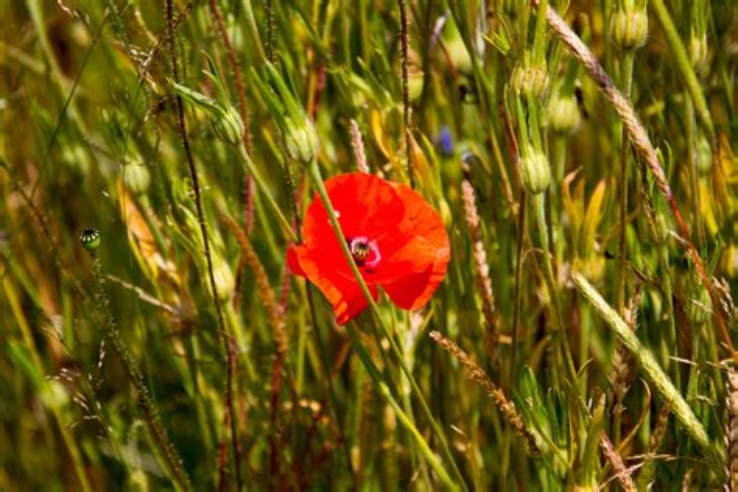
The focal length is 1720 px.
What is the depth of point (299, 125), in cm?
59.9
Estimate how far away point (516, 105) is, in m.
0.62
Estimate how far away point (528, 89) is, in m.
0.62
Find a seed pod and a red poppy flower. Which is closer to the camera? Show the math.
Seed pod: pixel (301, 139), depth ≈ 59.8 cm
Red poppy flower: pixel (372, 243), depth ≈ 70.1 cm
Comparison: 59.8 < 70.1
Closer: seed pod
